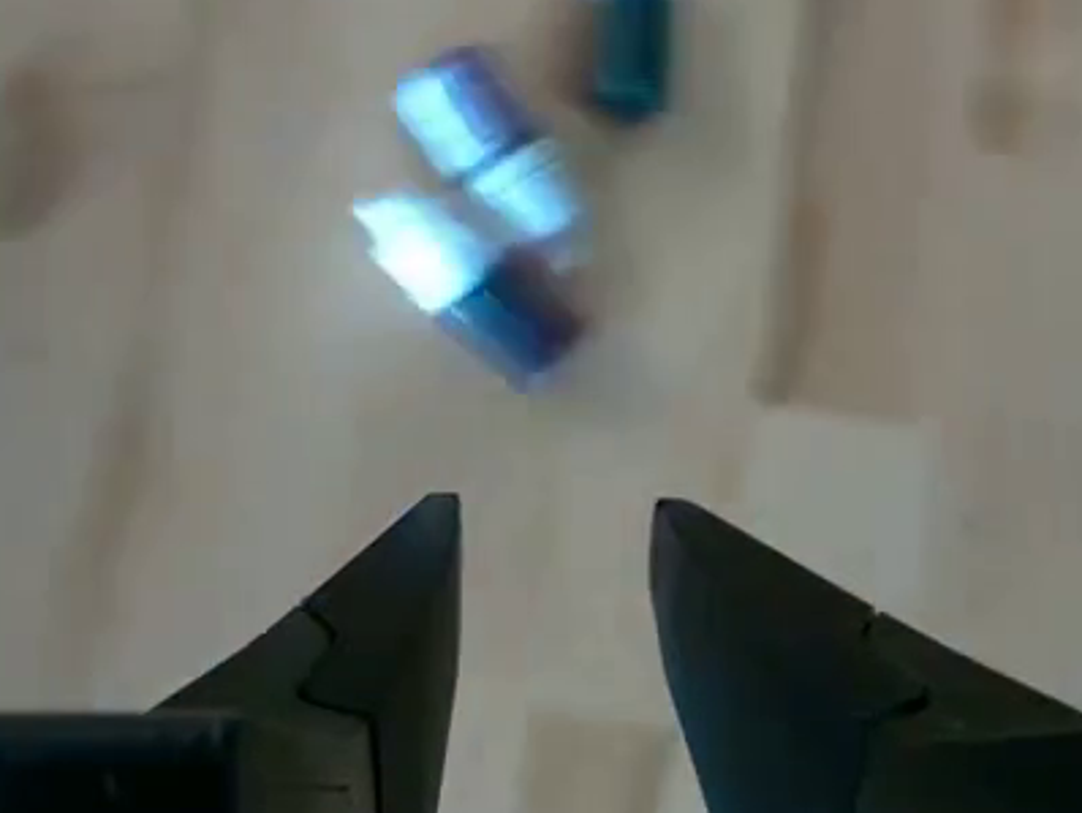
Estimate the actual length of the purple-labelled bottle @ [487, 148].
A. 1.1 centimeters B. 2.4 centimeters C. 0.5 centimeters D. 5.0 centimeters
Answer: D.
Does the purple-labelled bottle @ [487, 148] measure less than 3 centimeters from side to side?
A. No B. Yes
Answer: B.
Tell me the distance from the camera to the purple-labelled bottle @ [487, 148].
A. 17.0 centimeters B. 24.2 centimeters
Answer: A.
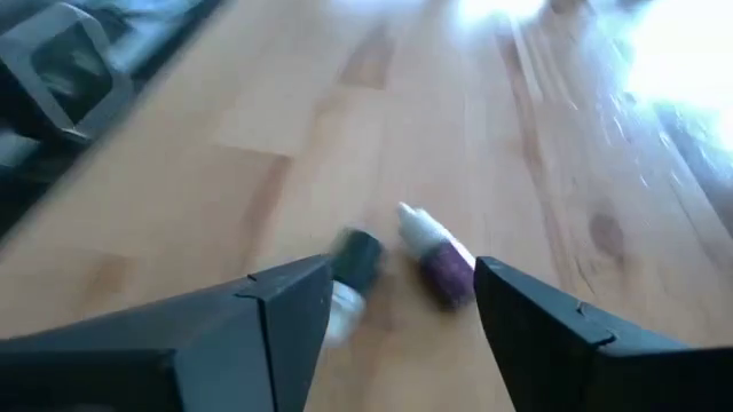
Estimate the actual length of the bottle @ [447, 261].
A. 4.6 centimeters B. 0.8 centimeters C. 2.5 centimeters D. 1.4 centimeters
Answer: A.
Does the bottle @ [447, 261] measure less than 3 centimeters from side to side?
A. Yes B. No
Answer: A.
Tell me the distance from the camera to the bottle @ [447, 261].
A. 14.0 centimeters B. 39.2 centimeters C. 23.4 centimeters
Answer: A.
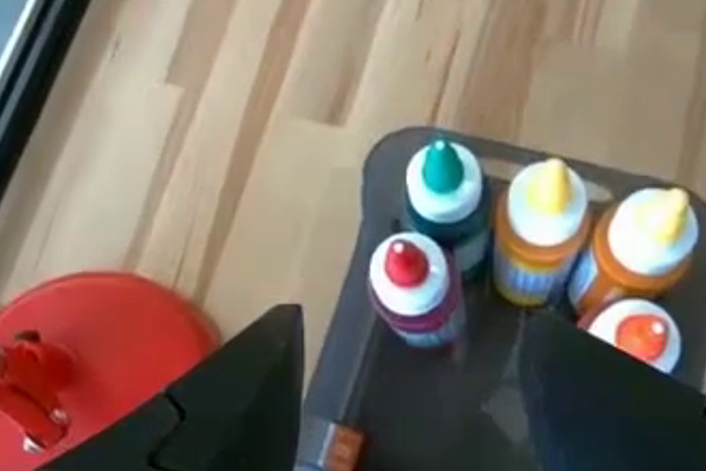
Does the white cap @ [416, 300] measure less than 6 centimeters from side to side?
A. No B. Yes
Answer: B.
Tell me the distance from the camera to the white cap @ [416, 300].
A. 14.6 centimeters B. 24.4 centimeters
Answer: B.
